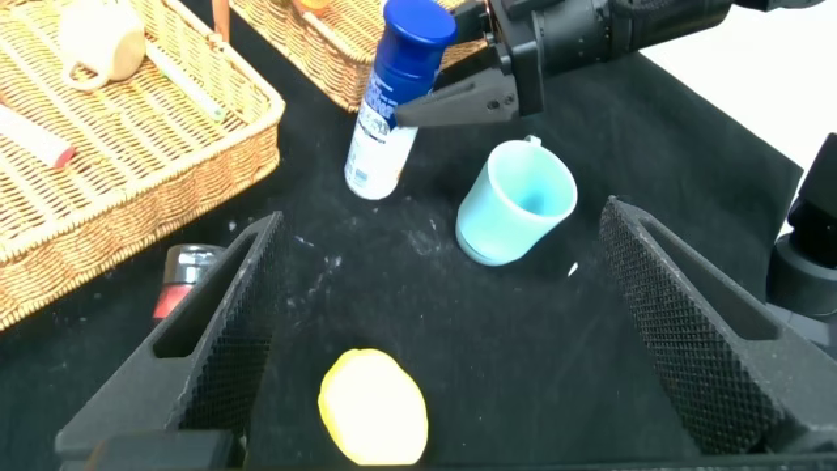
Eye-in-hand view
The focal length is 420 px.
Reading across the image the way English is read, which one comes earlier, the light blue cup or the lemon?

the lemon

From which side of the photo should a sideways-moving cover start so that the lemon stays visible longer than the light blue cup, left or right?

right

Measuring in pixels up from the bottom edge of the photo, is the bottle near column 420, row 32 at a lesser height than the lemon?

no

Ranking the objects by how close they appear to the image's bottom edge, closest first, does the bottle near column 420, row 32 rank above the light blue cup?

no

